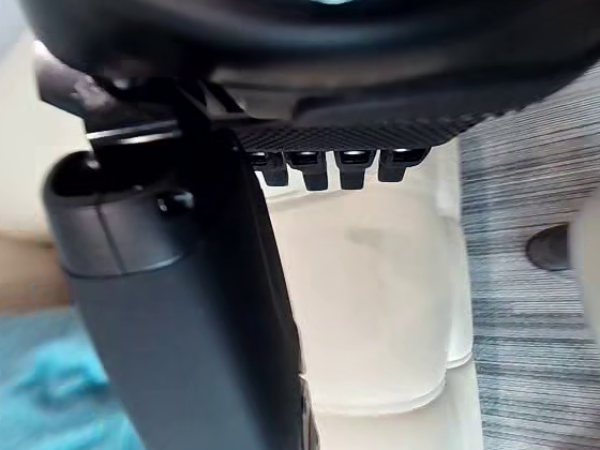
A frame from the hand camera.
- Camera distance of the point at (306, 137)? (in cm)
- 7.1 cm.
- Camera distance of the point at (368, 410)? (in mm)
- 263 mm.
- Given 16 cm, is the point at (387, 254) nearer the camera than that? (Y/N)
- N.
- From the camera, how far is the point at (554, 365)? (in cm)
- 47.6 cm.
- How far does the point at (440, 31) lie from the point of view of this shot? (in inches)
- 1.6 in.
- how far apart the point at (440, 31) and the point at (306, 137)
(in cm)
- 3.5 cm.
